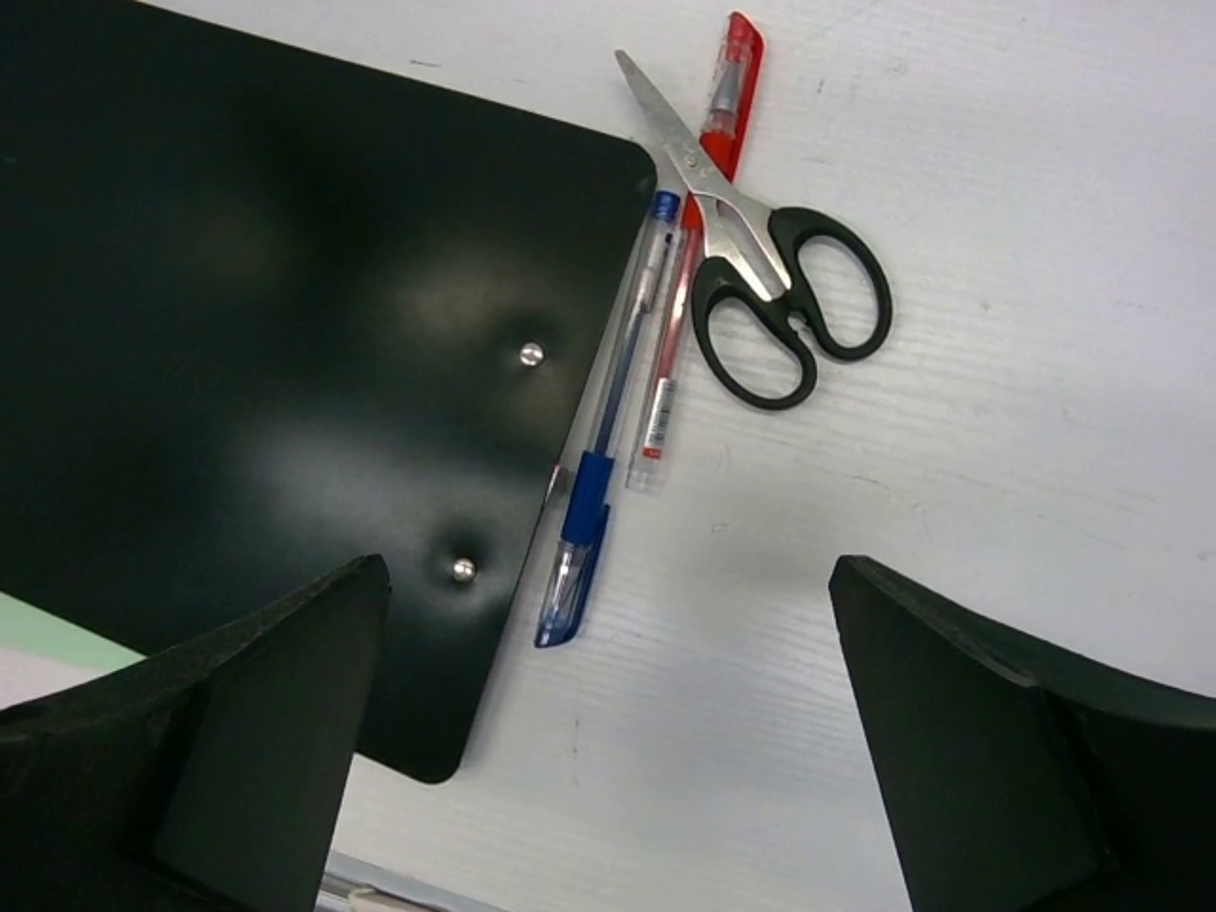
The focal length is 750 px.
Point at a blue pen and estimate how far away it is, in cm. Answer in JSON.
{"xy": [584, 527], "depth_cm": 23.6}
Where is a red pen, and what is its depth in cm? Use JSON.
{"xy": [724, 132], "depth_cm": 22.4}
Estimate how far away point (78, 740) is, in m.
0.066
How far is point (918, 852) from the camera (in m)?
0.110
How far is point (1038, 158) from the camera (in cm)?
21.8
